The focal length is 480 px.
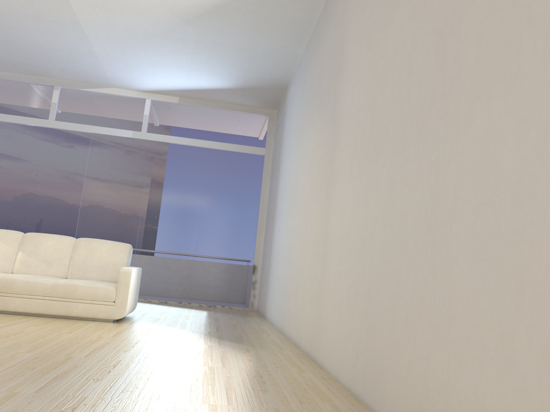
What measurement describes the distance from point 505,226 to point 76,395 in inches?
77.2

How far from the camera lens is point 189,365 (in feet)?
10.3

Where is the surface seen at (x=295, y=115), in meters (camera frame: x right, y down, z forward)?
(0.27, -1.21, 6.32)

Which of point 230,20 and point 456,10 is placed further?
point 230,20

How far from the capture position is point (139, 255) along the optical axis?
802cm

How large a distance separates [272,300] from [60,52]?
188 inches

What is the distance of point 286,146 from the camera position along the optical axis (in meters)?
6.79

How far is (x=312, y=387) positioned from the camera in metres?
2.82

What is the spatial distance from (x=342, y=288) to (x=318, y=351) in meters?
0.73

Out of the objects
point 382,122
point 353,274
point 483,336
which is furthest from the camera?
point 353,274

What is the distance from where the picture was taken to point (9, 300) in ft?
15.5

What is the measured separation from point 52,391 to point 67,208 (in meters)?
12.0

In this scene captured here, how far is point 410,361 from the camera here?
2.07m

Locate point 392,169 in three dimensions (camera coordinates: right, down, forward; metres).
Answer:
(0.63, -0.19, 2.54)

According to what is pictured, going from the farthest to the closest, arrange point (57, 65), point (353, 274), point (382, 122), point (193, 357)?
1. point (57, 65)
2. point (193, 357)
3. point (353, 274)
4. point (382, 122)

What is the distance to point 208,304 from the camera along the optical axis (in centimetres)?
803

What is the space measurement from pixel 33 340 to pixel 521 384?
328 centimetres

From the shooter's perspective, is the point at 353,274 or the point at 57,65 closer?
the point at 353,274

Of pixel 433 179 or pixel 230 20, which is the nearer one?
pixel 433 179

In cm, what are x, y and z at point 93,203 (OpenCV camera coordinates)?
(-306, -5, 802)

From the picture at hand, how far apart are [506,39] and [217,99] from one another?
23.3 ft

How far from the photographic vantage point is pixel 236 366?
3229 millimetres

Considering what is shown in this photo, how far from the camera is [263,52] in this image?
6414mm
